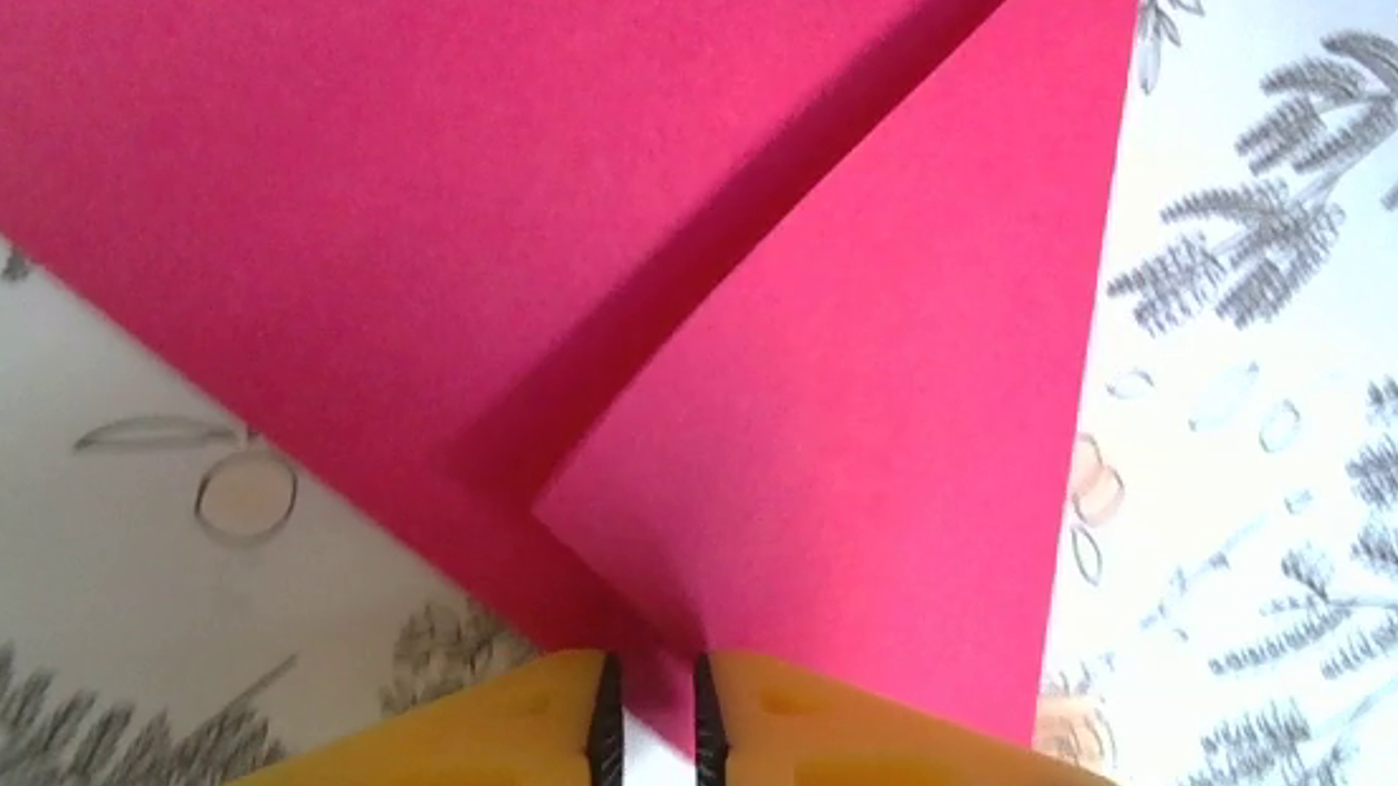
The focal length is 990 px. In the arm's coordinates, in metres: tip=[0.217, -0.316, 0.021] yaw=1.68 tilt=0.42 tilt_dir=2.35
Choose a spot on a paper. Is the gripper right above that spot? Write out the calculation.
Paper: pixel (393, 64)
Going straight down, the gripper lands at: (640, 663)
Gap right in the picture ≈ -0.021 m
Gap up in the picture ≈ 0.059 m
Picture right, in the arm's axes = (cos(yaw), sin(yaw)) = (cos(1.68), sin(1.68)) = (-0.109, 0.994)
Picture up, in the arm's axes = (-sin(yaw), cos(yaw)) = (-0.994, -0.109)
Move = gap right × picture right + gap up × picture up = -0.021 × (-0.109, 0.994) + 0.059 × (-0.994, -0.109) = (-0.056, -0.027) m
Goal = tip + move = (0.217, -0.316) + (-0.056, -0.027) = (0.161, -0.343) m
Distance to move = √((-0.056)² + (-0.027)²) = 0.062 m
Lined up (within 0.02 m)? 0.062 ≥ 0.02, so no
